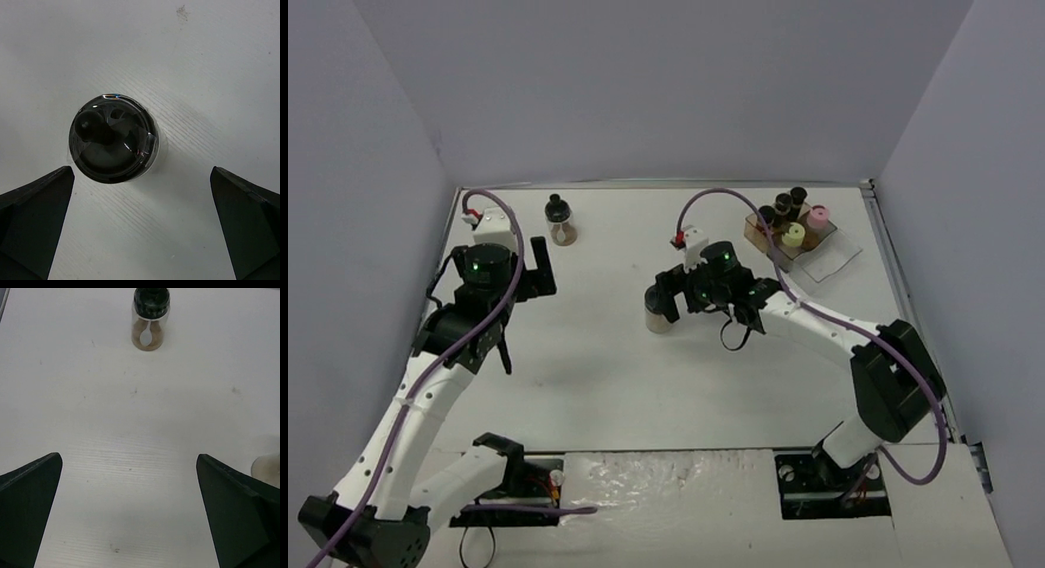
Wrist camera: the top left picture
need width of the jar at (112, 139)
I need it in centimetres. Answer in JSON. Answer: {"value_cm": 6.1}
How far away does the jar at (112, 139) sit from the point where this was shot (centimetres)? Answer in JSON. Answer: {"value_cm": 14.5}
